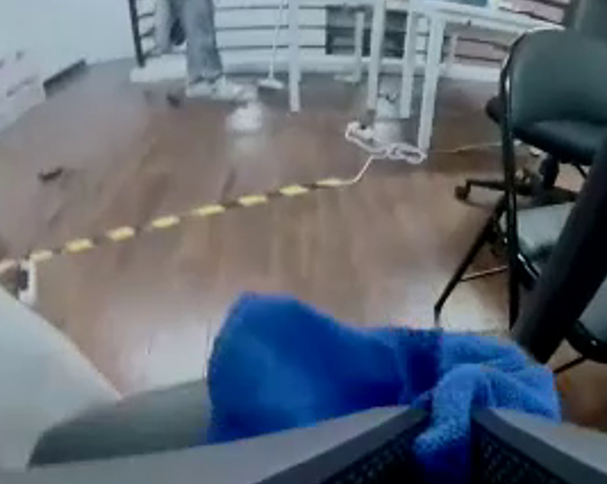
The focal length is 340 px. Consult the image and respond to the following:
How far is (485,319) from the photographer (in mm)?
886

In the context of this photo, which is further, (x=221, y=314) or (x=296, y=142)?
(x=296, y=142)

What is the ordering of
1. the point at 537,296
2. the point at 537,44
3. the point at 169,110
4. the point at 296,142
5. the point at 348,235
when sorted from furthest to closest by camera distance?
the point at 169,110
the point at 296,142
the point at 348,235
the point at 537,44
the point at 537,296

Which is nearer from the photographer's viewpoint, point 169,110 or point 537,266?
point 537,266

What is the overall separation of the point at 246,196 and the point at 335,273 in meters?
0.577

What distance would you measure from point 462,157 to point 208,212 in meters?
1.248

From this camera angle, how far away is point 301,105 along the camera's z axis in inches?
88.56

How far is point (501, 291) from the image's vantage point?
0.948 meters

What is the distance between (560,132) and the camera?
767 millimetres

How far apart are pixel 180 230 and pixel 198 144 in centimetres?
72.5

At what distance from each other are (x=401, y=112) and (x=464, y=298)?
151.3 centimetres

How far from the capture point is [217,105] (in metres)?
2.320

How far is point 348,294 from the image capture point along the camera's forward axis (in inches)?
40.69

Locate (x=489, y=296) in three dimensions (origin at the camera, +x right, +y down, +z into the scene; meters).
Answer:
(0.565, 0.179, 0.943)

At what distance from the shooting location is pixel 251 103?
91.68 inches

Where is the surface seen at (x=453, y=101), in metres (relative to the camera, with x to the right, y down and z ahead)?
(1.080, -1.106, 2.319)

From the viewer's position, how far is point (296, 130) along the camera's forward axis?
6.364ft

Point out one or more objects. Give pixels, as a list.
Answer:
- dark grey armrest [107, 430]
- blue cloth [362, 357]
